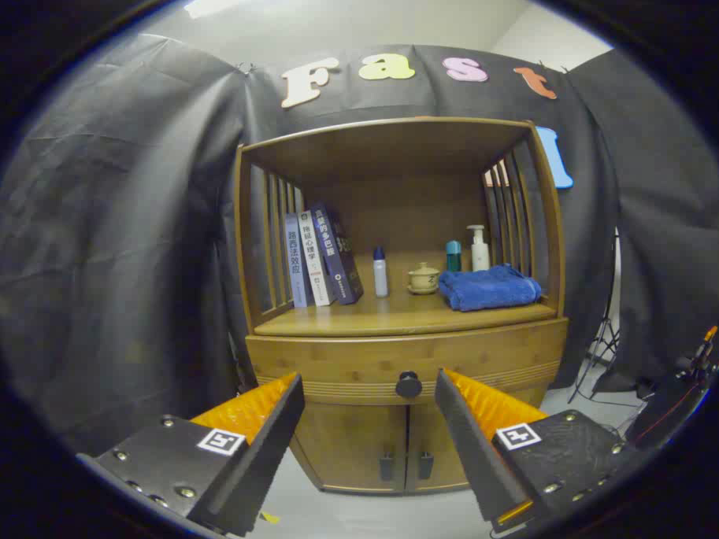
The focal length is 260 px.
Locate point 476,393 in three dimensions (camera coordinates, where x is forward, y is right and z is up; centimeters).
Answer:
(10.7, 5.9, -7.1)

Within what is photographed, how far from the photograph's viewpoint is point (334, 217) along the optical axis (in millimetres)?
657

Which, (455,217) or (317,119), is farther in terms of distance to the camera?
(317,119)

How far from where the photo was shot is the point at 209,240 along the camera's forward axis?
774 mm

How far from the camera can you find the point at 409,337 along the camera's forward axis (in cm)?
36.4

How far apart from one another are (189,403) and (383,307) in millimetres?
665

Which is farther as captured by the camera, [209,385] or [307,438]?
[209,385]

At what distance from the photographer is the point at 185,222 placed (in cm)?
63.2

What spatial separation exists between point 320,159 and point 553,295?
1.821ft

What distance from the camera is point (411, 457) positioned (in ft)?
1.251

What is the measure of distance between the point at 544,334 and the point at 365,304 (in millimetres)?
380

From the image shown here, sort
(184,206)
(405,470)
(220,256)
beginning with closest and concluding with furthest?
(405,470) → (184,206) → (220,256)

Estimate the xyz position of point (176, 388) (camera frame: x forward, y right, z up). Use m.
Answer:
(0.510, -0.520, -0.372)

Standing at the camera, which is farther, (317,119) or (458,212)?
(317,119)

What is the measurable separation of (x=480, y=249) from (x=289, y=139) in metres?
0.525

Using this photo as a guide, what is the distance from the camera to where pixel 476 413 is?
0.088 m

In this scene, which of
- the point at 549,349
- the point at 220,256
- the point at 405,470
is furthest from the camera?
the point at 220,256

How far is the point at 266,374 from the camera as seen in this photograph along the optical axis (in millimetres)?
407

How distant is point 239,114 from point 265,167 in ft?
2.123

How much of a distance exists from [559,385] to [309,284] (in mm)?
1144

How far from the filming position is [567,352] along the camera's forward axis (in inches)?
29.46

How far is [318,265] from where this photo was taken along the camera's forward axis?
1.942 feet

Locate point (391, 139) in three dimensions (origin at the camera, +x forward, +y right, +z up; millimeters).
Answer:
(441, 58, 291)
